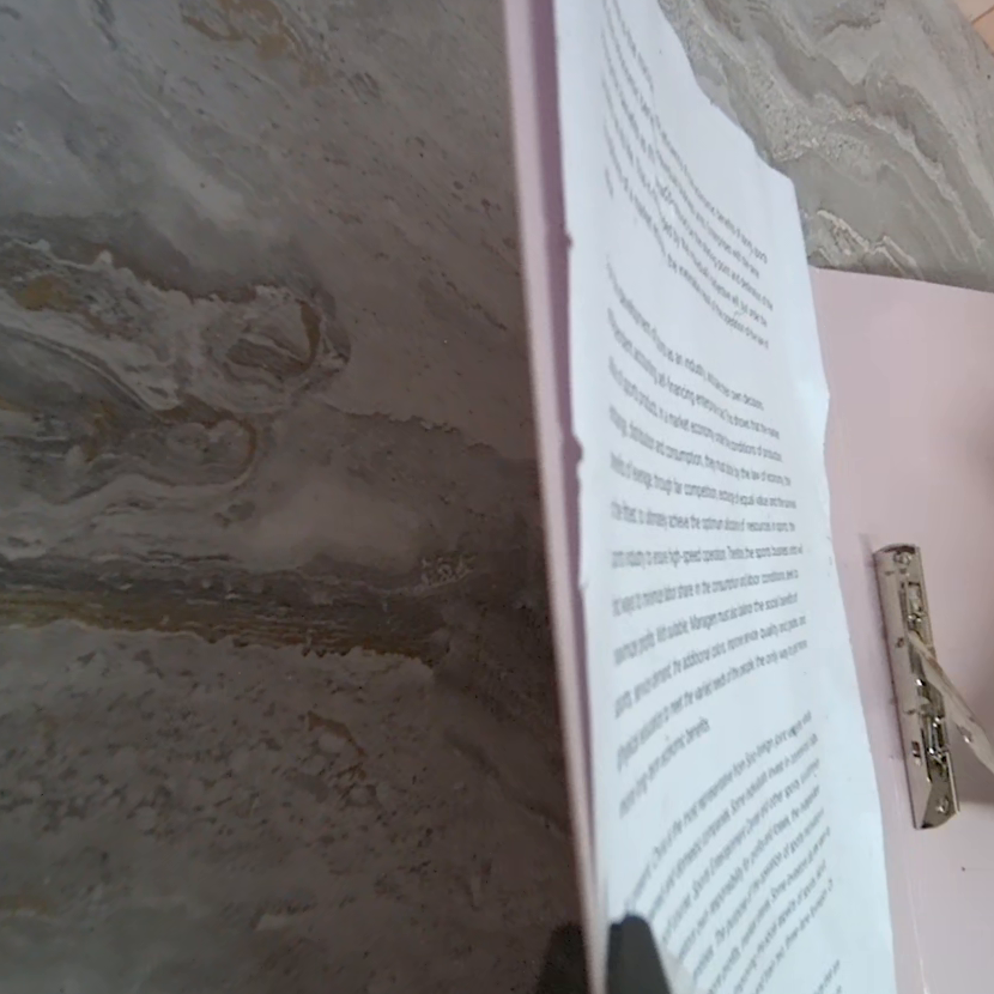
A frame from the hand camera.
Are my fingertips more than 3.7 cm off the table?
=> yes
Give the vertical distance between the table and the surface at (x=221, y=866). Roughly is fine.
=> 0 cm
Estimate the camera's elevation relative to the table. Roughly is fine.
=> 15 cm
